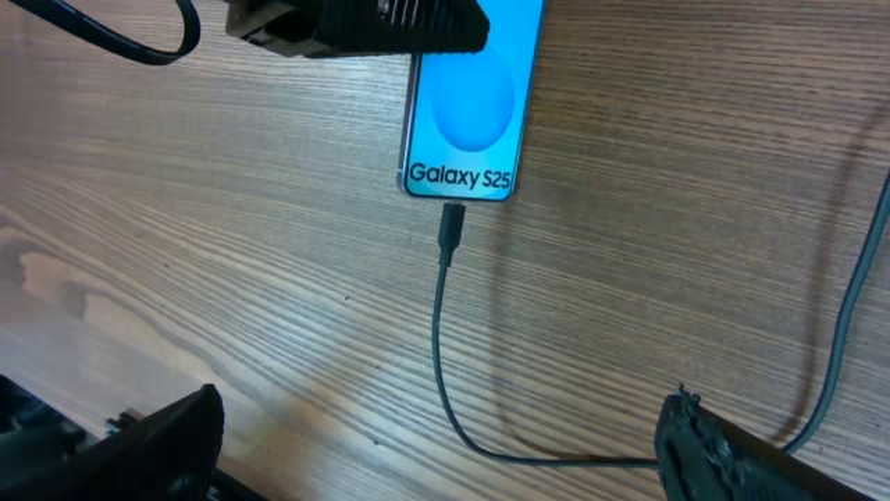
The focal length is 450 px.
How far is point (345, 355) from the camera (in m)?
0.33
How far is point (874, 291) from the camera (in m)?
0.20
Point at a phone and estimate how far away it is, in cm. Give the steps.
Location: (467, 88)
Opposite edges: (409, 88), (528, 105)
Size in the image = √((528 − 409)² + (105 − 88)²) = 120 px
Physical size ≈ 6.6 cm
Depth = focal length × physical size ÷ size in the image = 450 × 6.6 ÷ 120 = 24.8 cm
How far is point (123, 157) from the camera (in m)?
0.41
